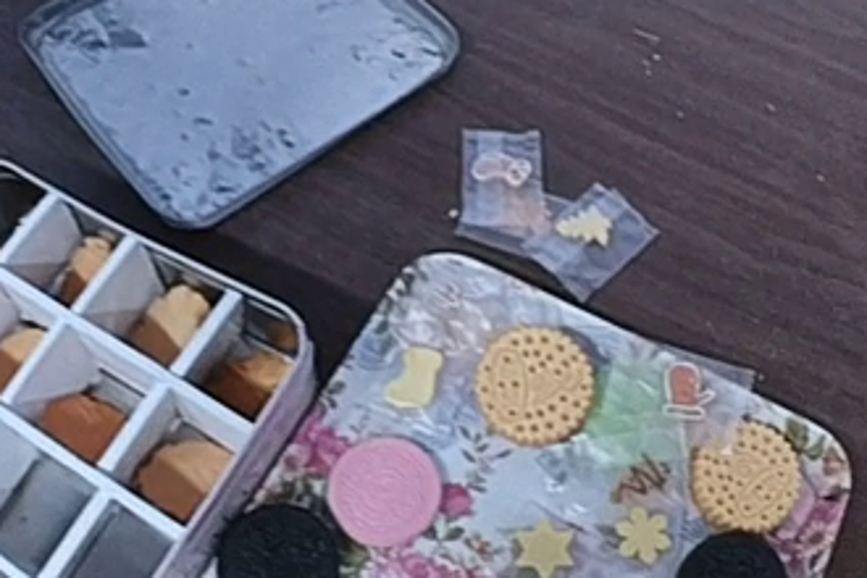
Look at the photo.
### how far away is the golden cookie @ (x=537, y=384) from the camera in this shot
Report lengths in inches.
13.5 in.

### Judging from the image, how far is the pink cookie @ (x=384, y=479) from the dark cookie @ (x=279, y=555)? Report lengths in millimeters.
52 mm.

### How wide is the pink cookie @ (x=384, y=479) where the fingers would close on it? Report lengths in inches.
1.7 in.

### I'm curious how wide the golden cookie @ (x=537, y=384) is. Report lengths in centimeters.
4.7 cm.

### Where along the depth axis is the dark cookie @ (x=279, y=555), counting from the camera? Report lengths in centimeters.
31.6 cm.

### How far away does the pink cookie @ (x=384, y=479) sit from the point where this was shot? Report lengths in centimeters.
34.1 cm.

